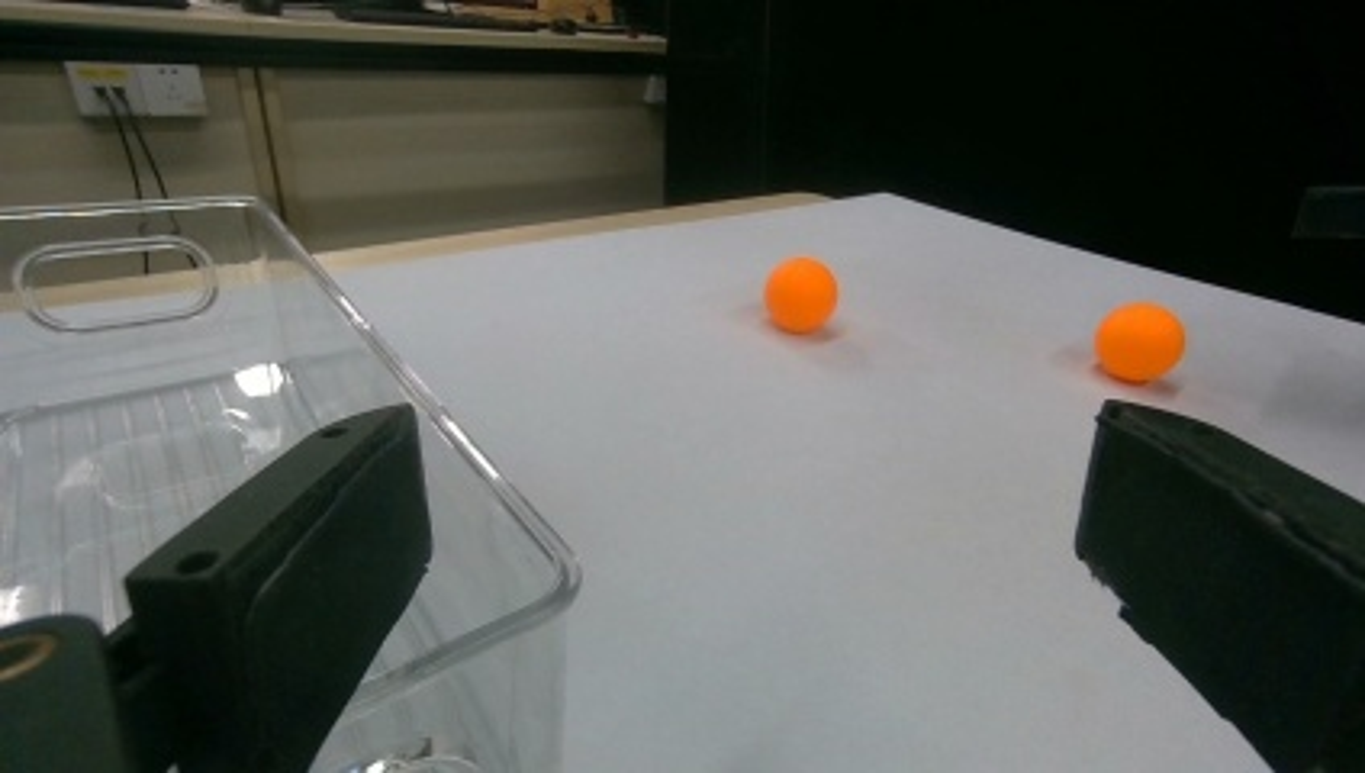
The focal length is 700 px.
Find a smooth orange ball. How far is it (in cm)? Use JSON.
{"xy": [1141, 333], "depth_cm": 34.6}
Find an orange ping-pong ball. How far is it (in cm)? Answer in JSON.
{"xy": [803, 285], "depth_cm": 36.8}
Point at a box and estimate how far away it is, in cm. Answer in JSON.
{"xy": [178, 365], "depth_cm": 28.2}
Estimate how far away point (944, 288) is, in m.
0.47
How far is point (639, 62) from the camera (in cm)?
170.1
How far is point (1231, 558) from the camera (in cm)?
6.3
